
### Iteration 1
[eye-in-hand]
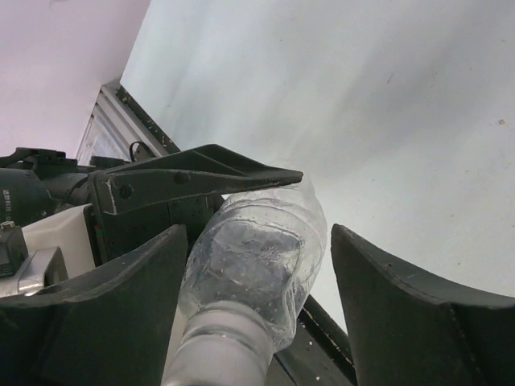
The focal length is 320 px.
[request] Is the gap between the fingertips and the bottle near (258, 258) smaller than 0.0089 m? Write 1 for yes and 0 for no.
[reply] 0

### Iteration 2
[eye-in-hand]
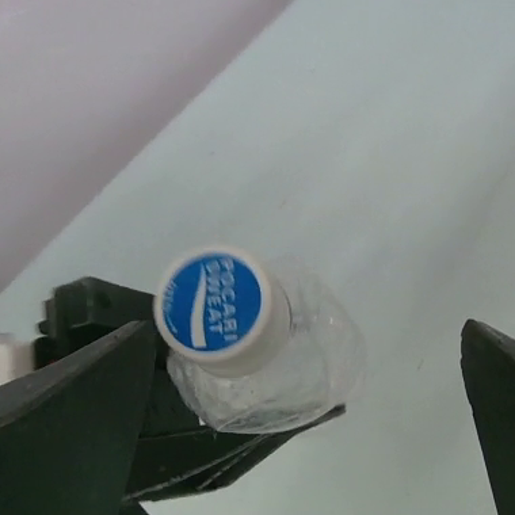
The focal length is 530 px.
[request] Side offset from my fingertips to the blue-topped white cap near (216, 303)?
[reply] Left by 0.022 m.
